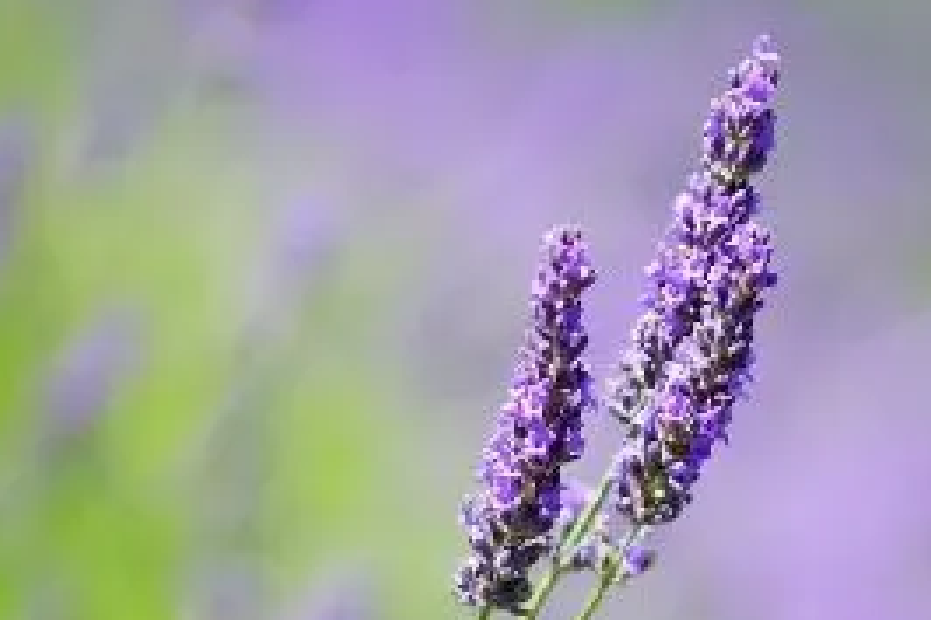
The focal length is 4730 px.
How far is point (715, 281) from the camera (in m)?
0.57
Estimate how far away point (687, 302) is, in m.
0.57
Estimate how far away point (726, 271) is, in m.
0.56
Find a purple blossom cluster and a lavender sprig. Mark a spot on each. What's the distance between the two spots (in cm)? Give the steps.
Purple blossom cluster: at (698, 306), depth: about 57.2 cm
Lavender sprig: at (533, 436), depth: about 57.5 cm
Difference in the image plane: about 2.5 cm
Depth difference = 57.5 - 57.2 = 0.3 cm
Straight-line distance = sqrt(difference in the image plane^2 + depth difference^2) = sqrt(2.5^2 + 0.3^2) = 2.5 cm
